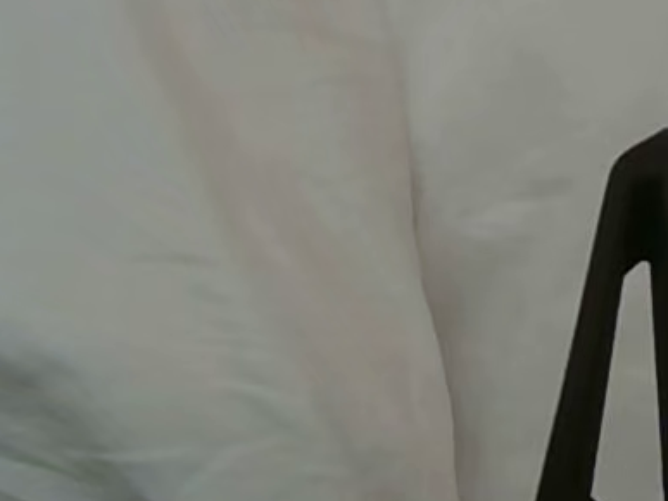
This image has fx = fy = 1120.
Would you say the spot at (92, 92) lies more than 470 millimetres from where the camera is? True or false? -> false
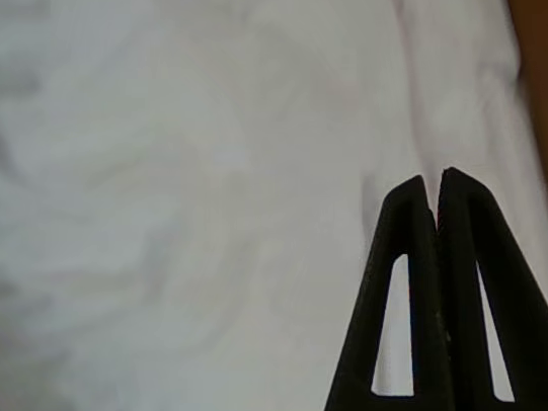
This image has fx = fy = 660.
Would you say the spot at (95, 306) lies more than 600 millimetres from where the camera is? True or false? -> false
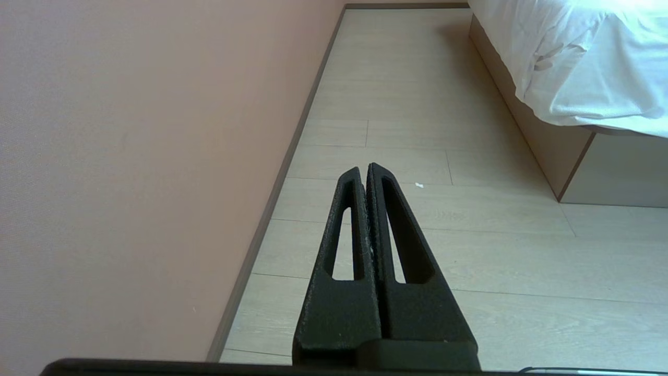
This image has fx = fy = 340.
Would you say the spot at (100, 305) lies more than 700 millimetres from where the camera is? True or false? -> false
